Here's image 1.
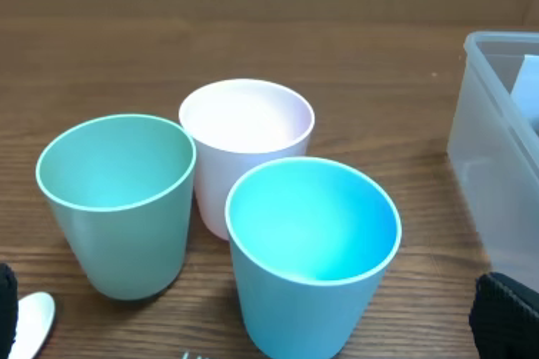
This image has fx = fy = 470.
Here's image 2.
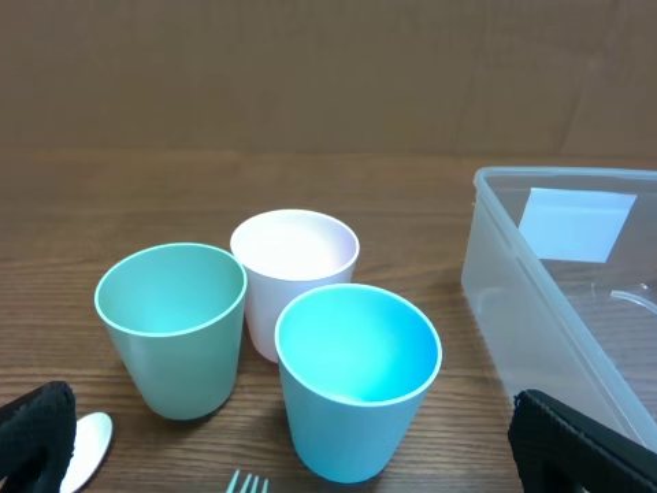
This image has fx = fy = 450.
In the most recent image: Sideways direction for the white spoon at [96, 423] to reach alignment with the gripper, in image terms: right.
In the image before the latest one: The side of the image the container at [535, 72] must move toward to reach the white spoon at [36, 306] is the left.
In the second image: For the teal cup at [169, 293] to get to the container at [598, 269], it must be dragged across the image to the right.
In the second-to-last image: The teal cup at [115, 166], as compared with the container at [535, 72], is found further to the left in the image.
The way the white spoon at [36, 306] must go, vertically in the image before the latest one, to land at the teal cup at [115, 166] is up.
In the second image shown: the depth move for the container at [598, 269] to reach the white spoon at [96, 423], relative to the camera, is closer
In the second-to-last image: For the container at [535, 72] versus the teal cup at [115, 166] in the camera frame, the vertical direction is up.
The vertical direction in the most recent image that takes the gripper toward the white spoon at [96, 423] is down.
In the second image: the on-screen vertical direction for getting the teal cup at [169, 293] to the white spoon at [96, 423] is down
